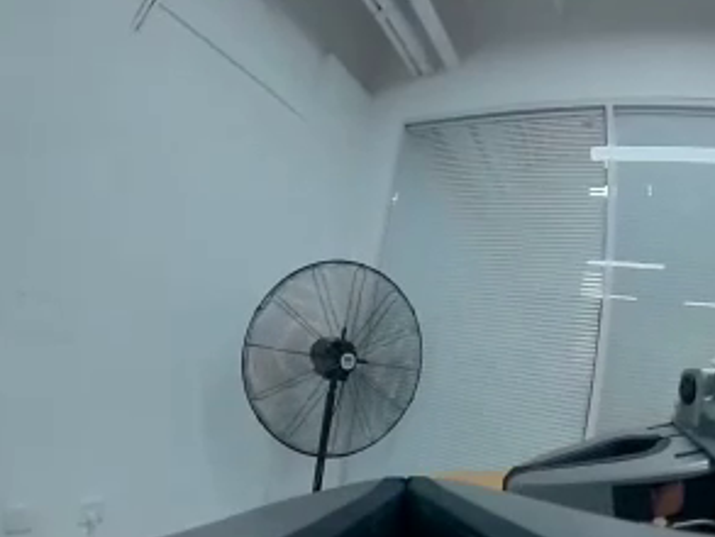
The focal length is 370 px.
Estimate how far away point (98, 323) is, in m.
1.032
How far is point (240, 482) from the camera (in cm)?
161.5
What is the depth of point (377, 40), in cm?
230.2
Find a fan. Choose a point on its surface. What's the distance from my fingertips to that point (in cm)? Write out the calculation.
Where the fingertips would meet: at (432, 473), depth: about 11.0 cm
Fan: at (333, 347), depth: about 151.7 cm
Ahead = object depth - fingertip depth = 151.7 - 11.0 = 140.7 cm
Right of the fingertips: about -31.9 cm
Down from the fingertips: about 12.9 cm
Distance = sqrt(ahead^2 + right^2 + down^2) = sqrt(140.7^2 + (-31.9)^2 + 12.9^2) = 144.8 cm
